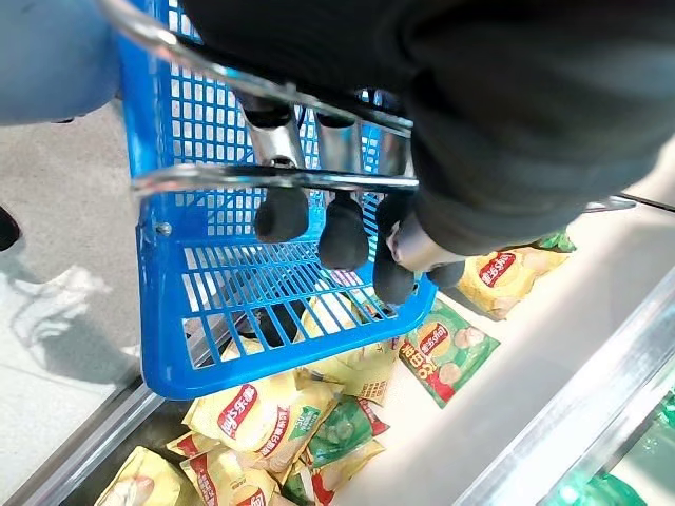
| pixel (x=122, y=79)/pixel (x=347, y=64) closer to camera | Pixel (x=347, y=64) |
| depth at pixel (x=84, y=268) | 583 millimeters |
| straight-line distance pixel (x=261, y=64) to pixel (x=641, y=388) | 312 millimeters |
| distance pixel (x=347, y=64) to pixel (x=503, y=56) | 34 millimeters |
| farther from lens, pixel (x=632, y=341) or pixel (x=261, y=64) | Pixel (x=632, y=341) |
| deeper of pixel (x=503, y=56) and pixel (x=641, y=388) | Pixel (x=641, y=388) |
| pixel (x=122, y=79)–pixel (x=84, y=268) distance | 563 millimeters |
